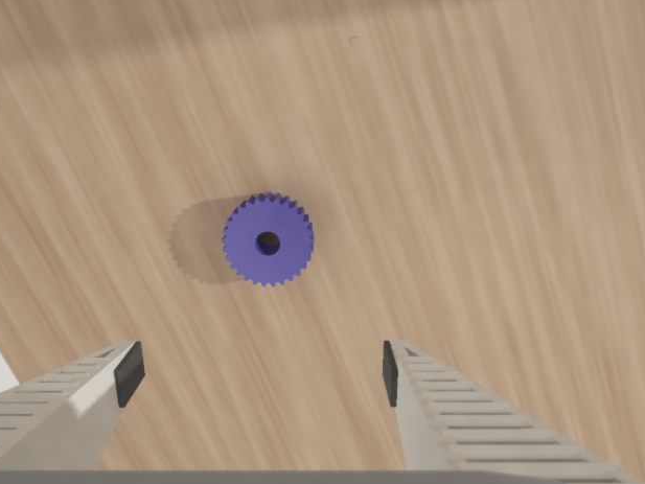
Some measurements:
1. Can you tell how far point (355, 316) is from the camera? Tell me briefly.
Depth: 0.223 m.
2. Is distance camera to point (577, 68) smaller than 0.31 m?
Yes
3. Depth reading at point (141, 441)? Answer in a sentence.
Point (141, 441) sits about 0.240 m away.
